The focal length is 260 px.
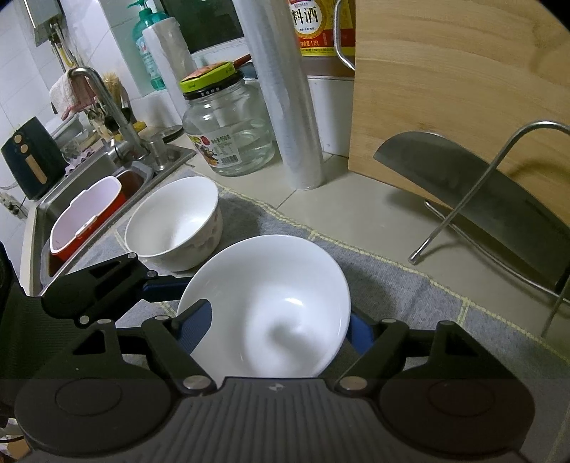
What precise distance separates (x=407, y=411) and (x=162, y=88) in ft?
2.521

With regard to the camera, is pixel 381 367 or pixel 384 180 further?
pixel 384 180

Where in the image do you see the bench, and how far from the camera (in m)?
(338, 207), 0.274 m

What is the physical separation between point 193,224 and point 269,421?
0.279 meters

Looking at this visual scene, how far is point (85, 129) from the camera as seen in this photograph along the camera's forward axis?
0.945 metres

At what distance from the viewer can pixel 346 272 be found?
21.8 cm

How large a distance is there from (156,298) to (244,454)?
0.164 m

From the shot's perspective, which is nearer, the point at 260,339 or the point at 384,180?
the point at 260,339

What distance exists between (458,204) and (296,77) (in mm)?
175

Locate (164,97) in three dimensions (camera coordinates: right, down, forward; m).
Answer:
(-0.272, -0.357, 0.543)

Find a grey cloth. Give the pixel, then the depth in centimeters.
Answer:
[392,285], 19.8 centimeters

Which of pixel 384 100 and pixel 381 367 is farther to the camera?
pixel 384 100

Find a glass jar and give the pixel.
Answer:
[228, 132]

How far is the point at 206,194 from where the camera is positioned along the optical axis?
272 mm

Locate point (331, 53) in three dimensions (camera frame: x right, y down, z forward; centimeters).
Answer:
(6.1, -20.8, 23.3)

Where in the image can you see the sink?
[107, 171]

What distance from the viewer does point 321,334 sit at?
0.152 metres

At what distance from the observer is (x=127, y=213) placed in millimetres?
387

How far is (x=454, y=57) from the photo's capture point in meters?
0.111

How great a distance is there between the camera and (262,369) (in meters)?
0.156

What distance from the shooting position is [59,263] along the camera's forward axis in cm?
41.8
